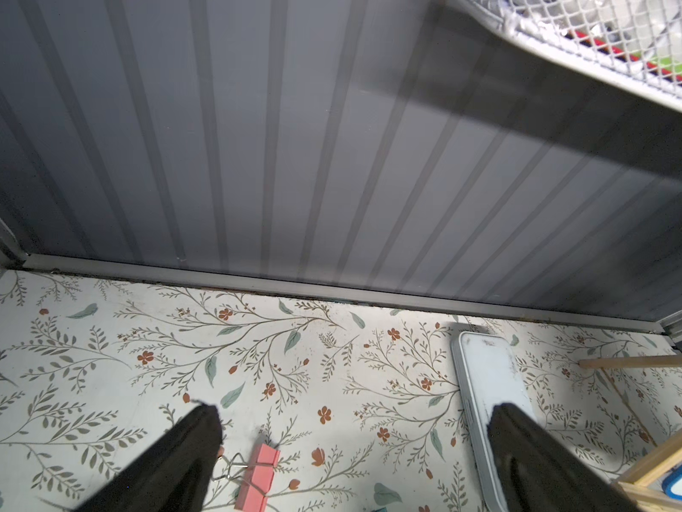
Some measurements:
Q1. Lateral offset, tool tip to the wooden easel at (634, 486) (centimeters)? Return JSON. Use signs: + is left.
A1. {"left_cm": -29.6}

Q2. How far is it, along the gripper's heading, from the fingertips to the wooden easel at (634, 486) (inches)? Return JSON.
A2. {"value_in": 4.0}

